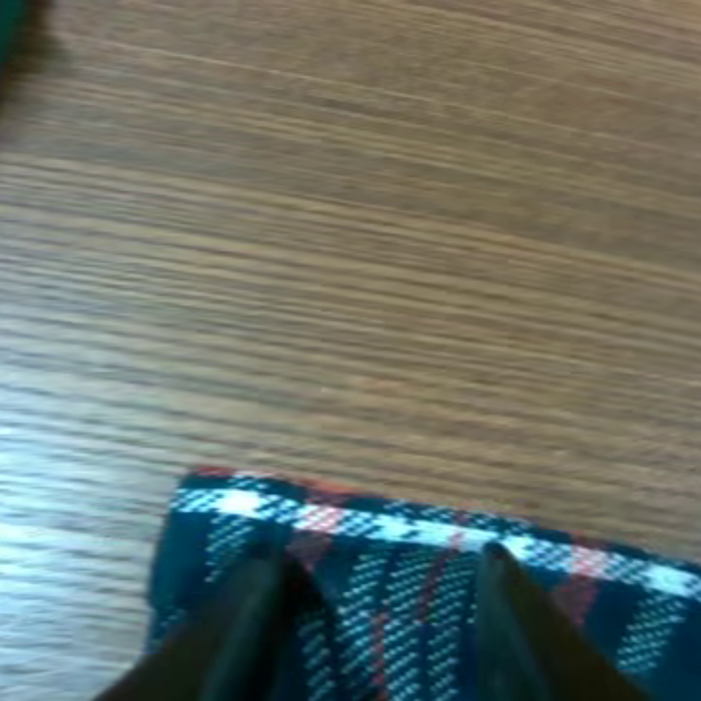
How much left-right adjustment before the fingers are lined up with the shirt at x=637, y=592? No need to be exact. right 4 centimetres
